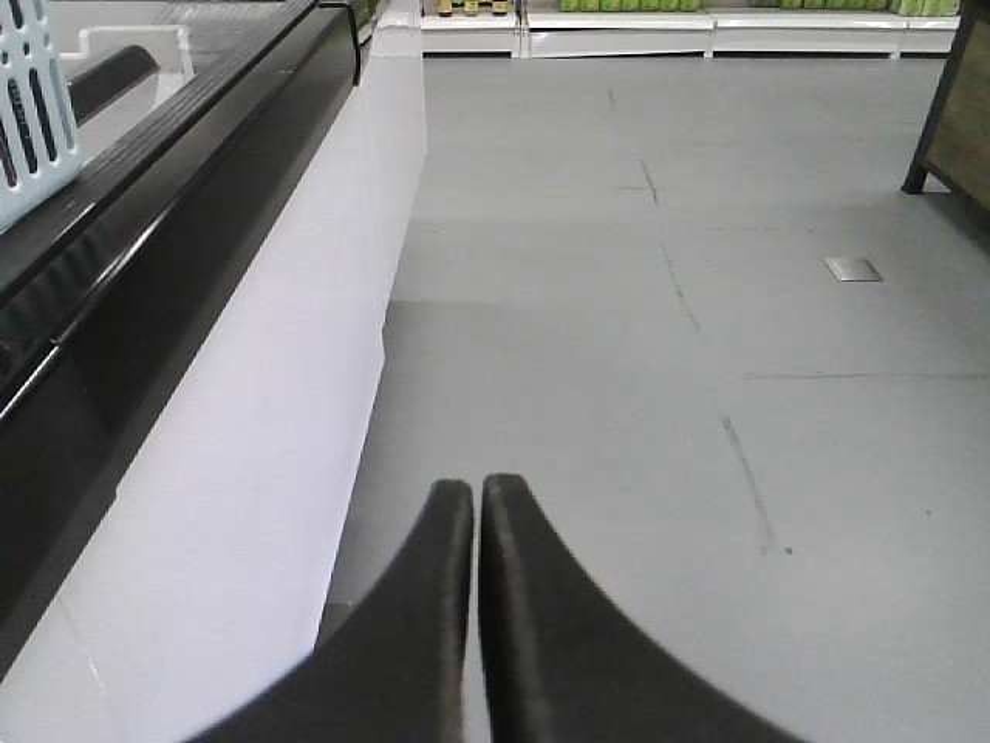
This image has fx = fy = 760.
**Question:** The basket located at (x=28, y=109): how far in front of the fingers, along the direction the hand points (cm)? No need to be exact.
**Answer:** 28 centimeters

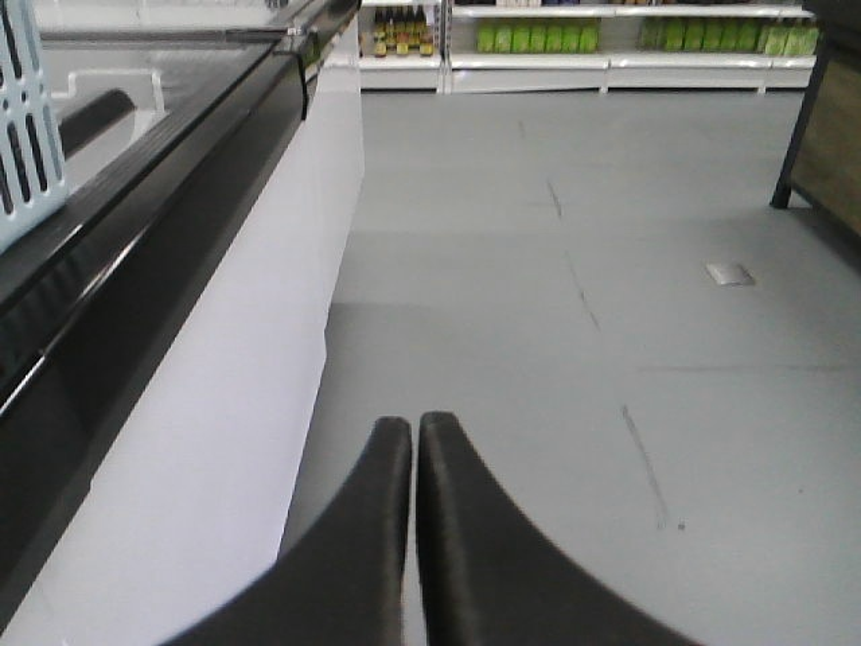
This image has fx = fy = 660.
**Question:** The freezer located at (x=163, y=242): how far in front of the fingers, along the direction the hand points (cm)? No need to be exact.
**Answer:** 29 centimeters

